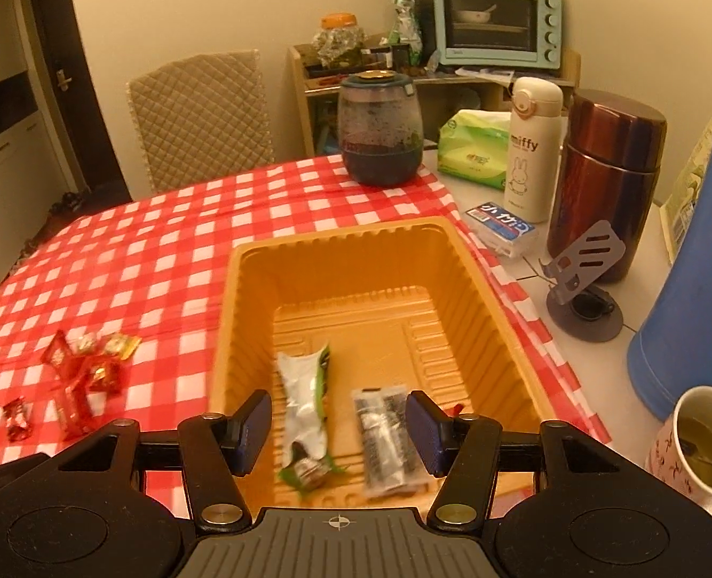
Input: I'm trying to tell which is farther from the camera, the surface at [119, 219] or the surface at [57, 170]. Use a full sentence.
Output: Between the surface at [119, 219] and the surface at [57, 170], the more distant from the lens is the surface at [57, 170].
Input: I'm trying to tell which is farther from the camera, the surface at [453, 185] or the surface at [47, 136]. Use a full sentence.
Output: Between the surface at [453, 185] and the surface at [47, 136], the more distant from the lens is the surface at [47, 136].
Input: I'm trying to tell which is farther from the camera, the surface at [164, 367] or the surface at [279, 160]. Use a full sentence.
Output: Between the surface at [164, 367] and the surface at [279, 160], the more distant from the lens is the surface at [279, 160].
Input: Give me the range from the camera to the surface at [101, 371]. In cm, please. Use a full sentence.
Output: The camera sees the surface at [101, 371] at a depth of 32.3 cm.
